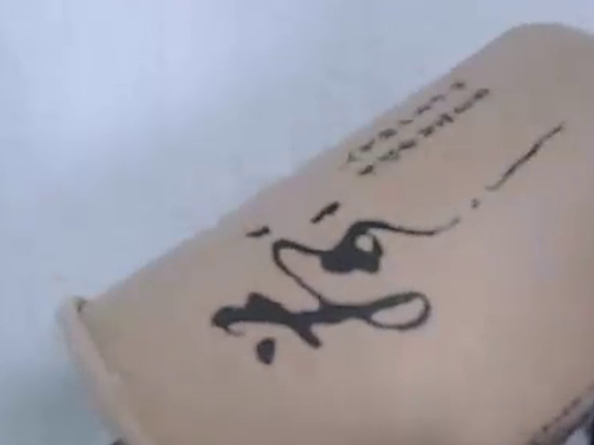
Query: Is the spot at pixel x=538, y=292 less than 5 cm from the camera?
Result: No.
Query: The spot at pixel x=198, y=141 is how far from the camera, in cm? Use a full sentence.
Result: Along the camera's viewing axis, the spot at pixel x=198, y=141 is 14.6 cm out.
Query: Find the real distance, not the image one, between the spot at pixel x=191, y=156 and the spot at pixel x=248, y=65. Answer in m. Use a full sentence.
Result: The spot at pixel x=191, y=156 and the spot at pixel x=248, y=65 are 0.021 m apart.
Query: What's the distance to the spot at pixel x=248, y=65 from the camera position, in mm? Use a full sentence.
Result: Measured from the camera, the spot at pixel x=248, y=65 is 146 mm away.
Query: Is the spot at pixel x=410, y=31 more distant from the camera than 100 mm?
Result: Yes.
